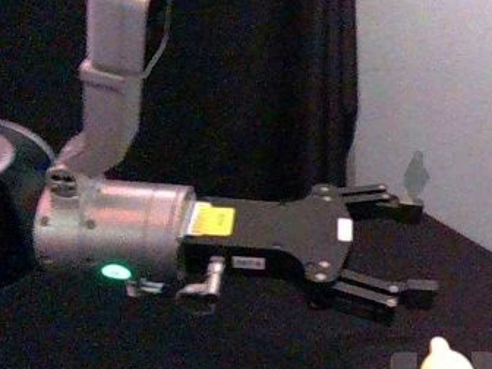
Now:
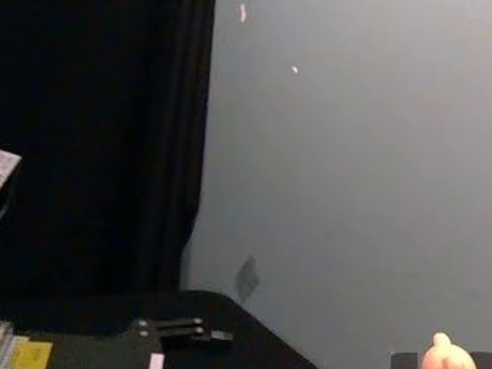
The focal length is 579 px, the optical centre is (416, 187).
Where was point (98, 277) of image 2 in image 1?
[272, 188]
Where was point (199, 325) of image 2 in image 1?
[385, 192]
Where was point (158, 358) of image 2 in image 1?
[346, 222]
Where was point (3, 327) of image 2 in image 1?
[184, 191]
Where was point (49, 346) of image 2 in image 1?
[231, 211]
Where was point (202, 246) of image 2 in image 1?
[366, 150]
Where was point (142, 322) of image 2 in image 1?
[324, 188]
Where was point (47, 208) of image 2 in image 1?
[218, 121]
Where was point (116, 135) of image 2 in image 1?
[270, 42]
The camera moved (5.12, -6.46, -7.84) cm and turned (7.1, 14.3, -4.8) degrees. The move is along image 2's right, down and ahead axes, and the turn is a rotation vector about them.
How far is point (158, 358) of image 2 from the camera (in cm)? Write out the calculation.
Same point in image 1: (346, 222)
Lens distortion: small
Corrected for the turn = (346, 222) rotated by (-7.1, -14.3, 4.8) degrees = (183, 287)
Shift in y = 287 - 358 = -71 px
Pixels from centre = 287 - 187 = 100 px
Depth = (focal length · move down - pixels from centre · move ahead) / shift = (579 · (-6.46) - 100 · (-7.84)) / (-71) = (-3740.34 - (-784)) / (-71) = -2956.34 / (-71) = 41.6 cm
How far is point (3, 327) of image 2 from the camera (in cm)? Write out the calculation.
Same point in image 1: (184, 191)
Lens distortion: too large to triangulate
Depth ≈ 37.1 cm
